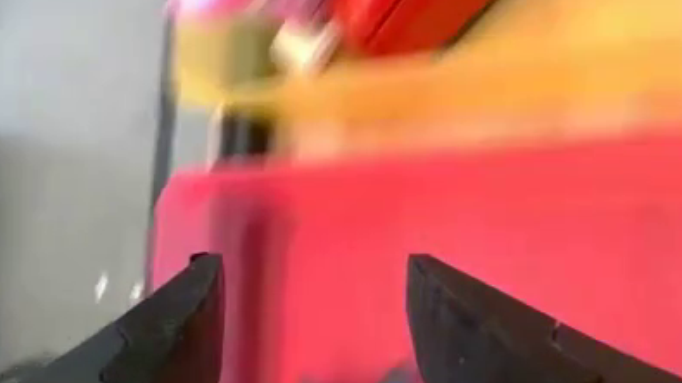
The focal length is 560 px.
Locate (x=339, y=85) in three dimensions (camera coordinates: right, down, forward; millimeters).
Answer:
(-1, -34, 183)

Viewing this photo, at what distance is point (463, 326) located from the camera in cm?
8.2

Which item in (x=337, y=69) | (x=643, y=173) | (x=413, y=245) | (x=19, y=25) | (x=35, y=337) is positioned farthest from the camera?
(x=19, y=25)

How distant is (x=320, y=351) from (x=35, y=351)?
1.927m

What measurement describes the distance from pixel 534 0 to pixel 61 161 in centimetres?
195.9

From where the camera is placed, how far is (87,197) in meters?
1.761

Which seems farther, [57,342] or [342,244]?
[57,342]

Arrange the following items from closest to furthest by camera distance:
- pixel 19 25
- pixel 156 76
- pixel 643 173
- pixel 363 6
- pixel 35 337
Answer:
pixel 643 173 → pixel 363 6 → pixel 156 76 → pixel 35 337 → pixel 19 25

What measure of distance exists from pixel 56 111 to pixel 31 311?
724 mm

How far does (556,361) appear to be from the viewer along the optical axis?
0.067 m

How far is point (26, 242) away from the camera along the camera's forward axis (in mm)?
1908

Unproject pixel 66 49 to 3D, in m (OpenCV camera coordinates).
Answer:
(-1.014, -0.527, 1.945)

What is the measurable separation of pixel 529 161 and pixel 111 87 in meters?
1.817

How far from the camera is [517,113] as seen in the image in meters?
0.218

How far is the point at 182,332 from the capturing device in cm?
7.1

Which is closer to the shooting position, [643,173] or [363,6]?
[643,173]

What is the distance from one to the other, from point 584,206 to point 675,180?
2.8 centimetres

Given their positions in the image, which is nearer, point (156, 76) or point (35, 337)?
point (156, 76)

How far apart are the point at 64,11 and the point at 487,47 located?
2.168 metres

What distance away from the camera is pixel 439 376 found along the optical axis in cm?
9.1

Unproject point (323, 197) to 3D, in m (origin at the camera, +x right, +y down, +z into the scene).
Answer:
(-0.008, 0.003, 0.241)

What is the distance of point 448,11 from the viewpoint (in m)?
0.212

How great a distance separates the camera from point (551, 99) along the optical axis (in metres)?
0.206
